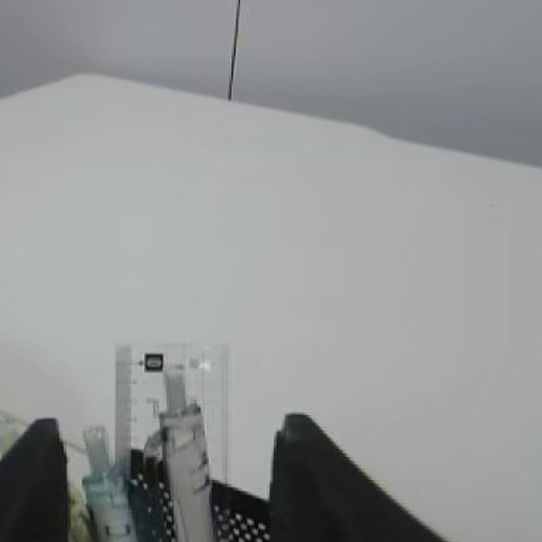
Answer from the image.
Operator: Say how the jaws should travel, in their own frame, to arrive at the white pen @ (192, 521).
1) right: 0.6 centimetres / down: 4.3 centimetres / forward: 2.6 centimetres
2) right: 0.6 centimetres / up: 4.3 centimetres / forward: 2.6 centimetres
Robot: 1
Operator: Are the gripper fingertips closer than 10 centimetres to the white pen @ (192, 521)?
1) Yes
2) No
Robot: 1
